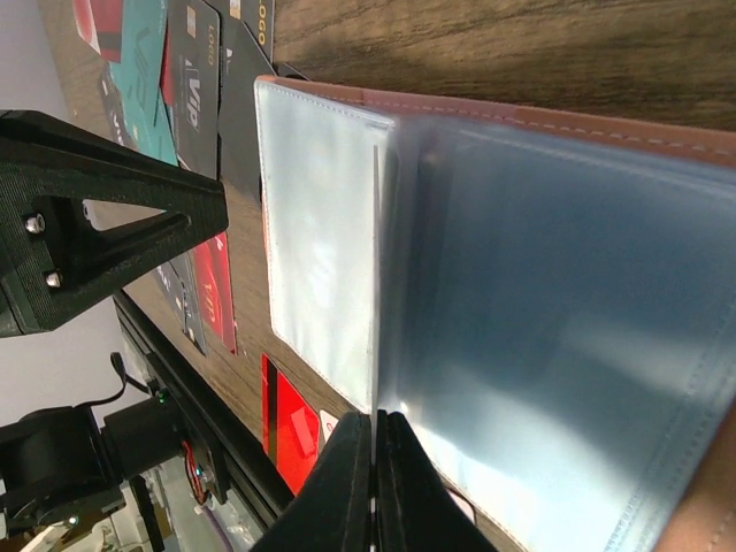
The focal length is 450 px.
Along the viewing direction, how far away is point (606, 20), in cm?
Depth: 7.4 centimetres.
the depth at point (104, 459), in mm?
The depth is 380 millimetres.
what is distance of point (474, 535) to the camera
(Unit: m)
Somewhere near 0.052 metres.
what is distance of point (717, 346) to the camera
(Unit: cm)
I'd estimate 6.7 centimetres.
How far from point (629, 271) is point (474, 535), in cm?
Just about 4.8 centimetres.
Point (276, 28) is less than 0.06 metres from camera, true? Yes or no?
no
